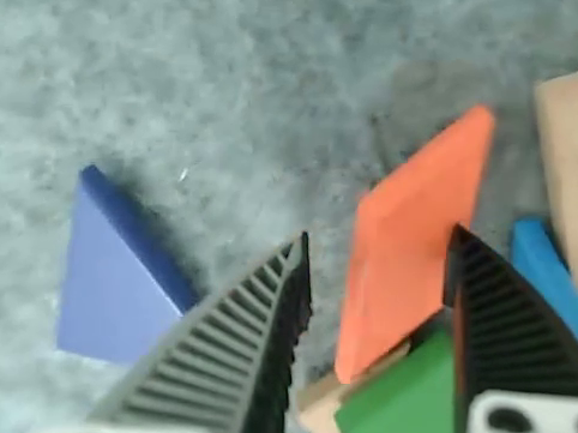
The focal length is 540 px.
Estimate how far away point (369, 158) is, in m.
0.114
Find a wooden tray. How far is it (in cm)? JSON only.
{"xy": [566, 170], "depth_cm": 10.7}
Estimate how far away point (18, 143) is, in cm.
11.2
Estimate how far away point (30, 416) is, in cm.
13.9
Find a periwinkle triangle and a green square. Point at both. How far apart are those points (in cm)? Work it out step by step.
Periwinkle triangle: pixel (113, 290), depth: about 11.5 cm
Green square: pixel (401, 418), depth: about 12.0 cm
Gap across the image: about 6.7 cm
Depth gap = 12.0 - 11.5 = 0.5 cm
Total distance = sqrt(gap across the image^2 + depth gap^2) = sqrt(6.7^2 + 0.5^2) = 6.7 cm
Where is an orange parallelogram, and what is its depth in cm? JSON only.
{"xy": [405, 196], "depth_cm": 10.1}
